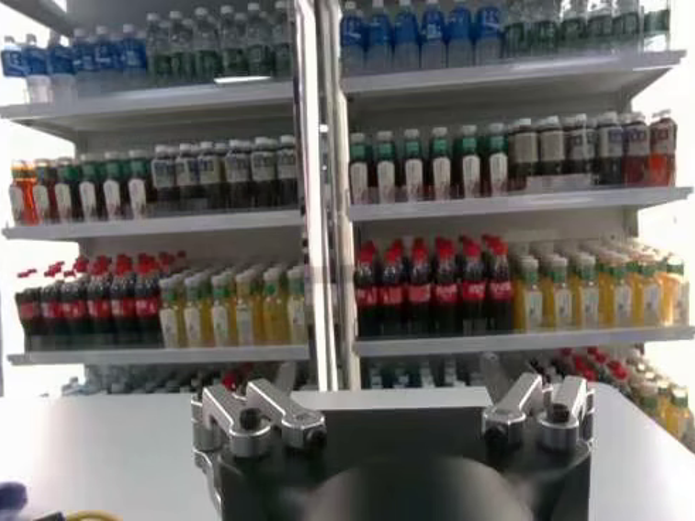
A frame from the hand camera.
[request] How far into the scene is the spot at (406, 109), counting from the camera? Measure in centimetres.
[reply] 142.5 cm
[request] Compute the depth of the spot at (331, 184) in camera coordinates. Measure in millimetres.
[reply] 1184 mm
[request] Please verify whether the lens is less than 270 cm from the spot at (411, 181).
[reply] yes
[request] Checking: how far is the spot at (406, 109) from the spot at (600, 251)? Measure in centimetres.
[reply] 69.4 cm
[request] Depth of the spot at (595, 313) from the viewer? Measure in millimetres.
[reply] 1154 mm
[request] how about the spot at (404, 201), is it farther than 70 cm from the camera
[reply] yes
